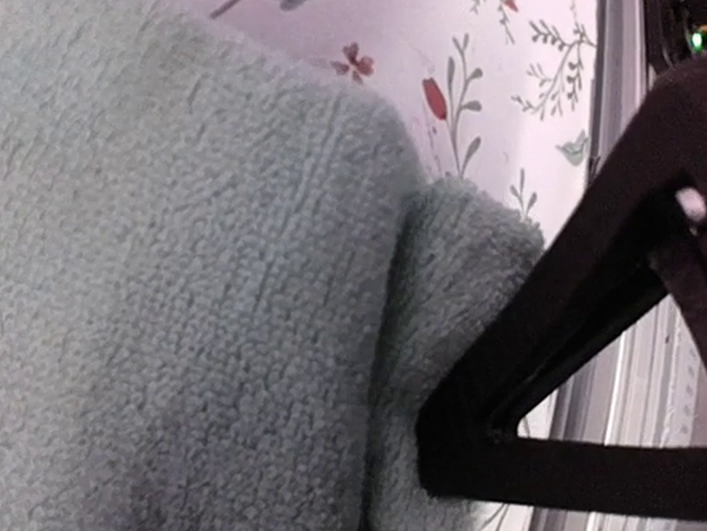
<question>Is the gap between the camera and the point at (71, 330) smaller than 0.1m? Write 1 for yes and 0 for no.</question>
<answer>1</answer>
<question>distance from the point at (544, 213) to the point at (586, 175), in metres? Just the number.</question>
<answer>0.039</answer>
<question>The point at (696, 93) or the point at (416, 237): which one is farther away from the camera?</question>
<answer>point at (416, 237)</answer>
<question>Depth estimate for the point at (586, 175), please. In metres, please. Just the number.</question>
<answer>0.181</answer>
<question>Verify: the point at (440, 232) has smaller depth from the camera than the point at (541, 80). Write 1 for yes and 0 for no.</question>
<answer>1</answer>
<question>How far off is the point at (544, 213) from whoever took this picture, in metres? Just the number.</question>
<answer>0.157</answer>
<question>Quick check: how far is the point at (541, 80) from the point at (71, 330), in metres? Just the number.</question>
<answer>0.155</answer>
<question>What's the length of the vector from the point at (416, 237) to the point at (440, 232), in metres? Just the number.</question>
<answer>0.005</answer>
